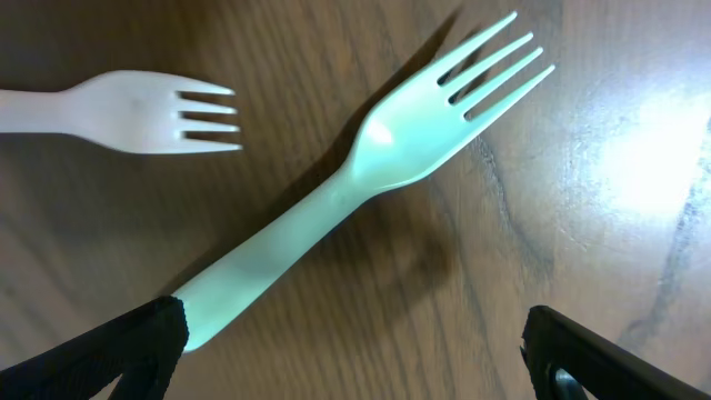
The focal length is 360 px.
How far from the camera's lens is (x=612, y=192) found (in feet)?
0.35

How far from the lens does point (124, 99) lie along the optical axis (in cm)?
11.5

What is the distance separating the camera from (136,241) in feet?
0.44

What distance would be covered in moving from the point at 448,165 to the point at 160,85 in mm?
93

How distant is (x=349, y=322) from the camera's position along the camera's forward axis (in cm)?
13.4

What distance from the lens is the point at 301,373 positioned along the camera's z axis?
14.6cm

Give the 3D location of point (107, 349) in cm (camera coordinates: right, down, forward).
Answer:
(-4.8, 2.9, 7.0)

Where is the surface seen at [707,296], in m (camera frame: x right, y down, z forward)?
(0.112, 0.031, 0.113)

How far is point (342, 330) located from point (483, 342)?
52mm

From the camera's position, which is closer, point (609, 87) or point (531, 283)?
point (609, 87)

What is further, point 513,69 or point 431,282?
point 431,282

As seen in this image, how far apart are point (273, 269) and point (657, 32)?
13.2 centimetres

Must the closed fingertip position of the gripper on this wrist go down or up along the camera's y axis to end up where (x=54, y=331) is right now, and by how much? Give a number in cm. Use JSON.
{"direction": "down", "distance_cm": 2.4}

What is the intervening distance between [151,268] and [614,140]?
163 mm

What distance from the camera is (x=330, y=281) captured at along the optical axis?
0.425 feet

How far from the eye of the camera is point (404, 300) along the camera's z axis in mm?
128

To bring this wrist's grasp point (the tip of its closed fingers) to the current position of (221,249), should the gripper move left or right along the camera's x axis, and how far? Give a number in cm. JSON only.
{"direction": "left", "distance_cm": 4.7}

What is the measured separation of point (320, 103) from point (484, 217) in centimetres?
6.2

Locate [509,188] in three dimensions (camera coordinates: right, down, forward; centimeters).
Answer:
(4.8, -0.3, 11.0)

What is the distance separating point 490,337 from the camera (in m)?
0.13

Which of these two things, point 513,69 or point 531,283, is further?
point 531,283

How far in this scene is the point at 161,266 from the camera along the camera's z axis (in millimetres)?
137

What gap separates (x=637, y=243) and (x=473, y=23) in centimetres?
8.4

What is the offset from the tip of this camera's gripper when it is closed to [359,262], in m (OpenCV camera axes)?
(0.003, -0.012, 0.031)

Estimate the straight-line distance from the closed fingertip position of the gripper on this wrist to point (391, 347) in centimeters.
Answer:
4.8
